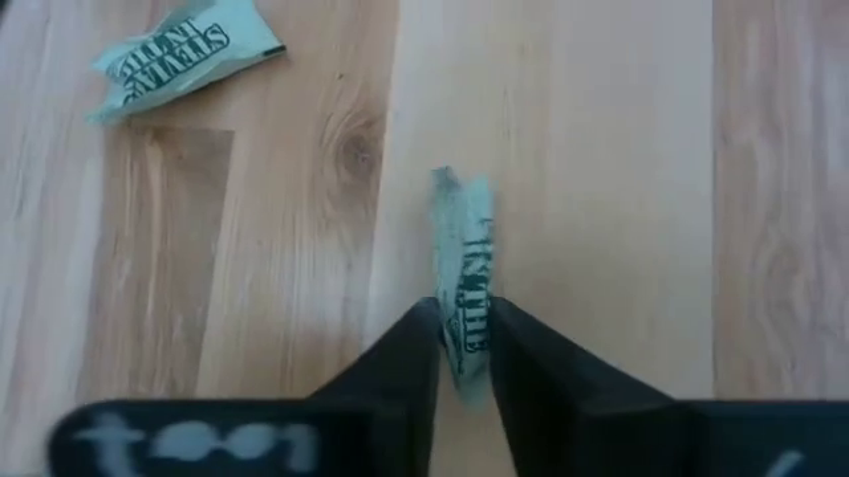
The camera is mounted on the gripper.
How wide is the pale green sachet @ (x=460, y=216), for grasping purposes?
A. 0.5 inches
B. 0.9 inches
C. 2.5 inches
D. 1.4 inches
A.
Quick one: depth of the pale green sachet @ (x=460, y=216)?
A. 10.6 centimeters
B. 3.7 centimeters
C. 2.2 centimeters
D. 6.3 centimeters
A.
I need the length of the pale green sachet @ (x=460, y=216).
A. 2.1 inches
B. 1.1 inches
A.
